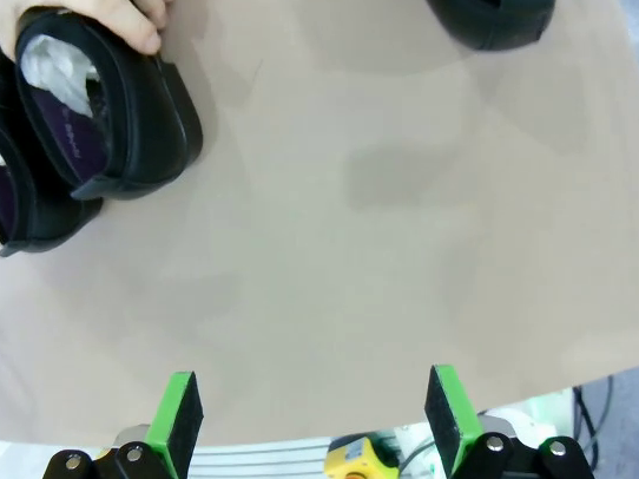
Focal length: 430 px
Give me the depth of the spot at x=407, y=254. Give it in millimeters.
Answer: 296
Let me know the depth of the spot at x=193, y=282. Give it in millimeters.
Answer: 343
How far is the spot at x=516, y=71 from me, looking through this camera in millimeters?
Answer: 233
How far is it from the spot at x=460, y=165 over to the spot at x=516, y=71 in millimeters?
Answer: 72
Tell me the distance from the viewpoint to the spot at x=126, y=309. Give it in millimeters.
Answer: 372
